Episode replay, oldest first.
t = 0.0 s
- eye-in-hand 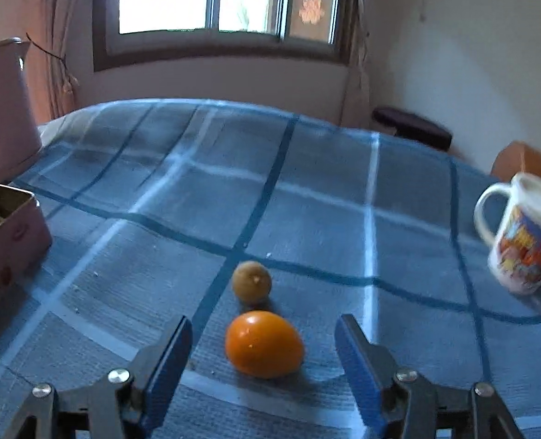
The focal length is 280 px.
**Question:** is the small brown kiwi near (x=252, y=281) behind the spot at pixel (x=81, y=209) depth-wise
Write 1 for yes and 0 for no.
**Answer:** 0

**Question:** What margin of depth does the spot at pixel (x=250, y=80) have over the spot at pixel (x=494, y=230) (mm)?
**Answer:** 1235 millimetres.

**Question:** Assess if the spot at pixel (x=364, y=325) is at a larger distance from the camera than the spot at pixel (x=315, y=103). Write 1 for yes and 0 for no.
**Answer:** 0

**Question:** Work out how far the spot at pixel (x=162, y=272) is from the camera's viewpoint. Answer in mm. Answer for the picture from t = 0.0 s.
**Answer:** 187 millimetres.

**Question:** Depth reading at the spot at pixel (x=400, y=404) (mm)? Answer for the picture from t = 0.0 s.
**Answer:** 60 millimetres.

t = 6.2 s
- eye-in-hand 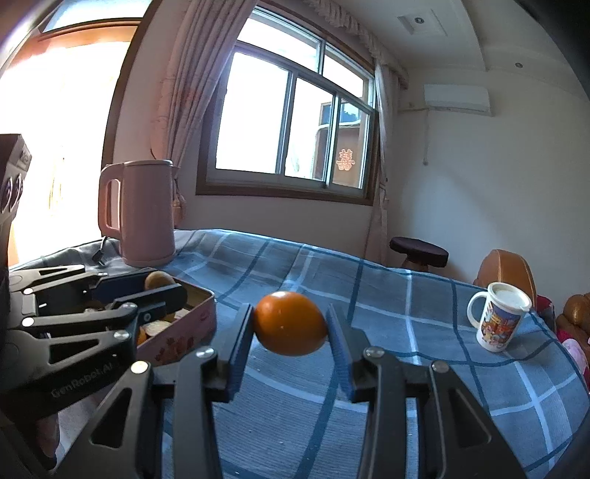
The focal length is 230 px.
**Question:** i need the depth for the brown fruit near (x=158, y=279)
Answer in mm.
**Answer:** 135 millimetres.

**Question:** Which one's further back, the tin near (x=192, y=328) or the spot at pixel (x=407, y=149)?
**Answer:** The spot at pixel (x=407, y=149).

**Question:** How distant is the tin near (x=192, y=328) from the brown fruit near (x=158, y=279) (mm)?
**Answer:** 119 millimetres.

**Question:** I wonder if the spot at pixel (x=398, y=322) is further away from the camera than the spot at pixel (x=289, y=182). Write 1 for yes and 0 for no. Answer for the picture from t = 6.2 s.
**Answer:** 0

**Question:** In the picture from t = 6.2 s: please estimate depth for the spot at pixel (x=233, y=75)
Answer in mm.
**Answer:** 1085 millimetres.

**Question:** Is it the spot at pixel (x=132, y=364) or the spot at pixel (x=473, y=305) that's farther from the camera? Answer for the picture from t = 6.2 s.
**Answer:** The spot at pixel (x=473, y=305).

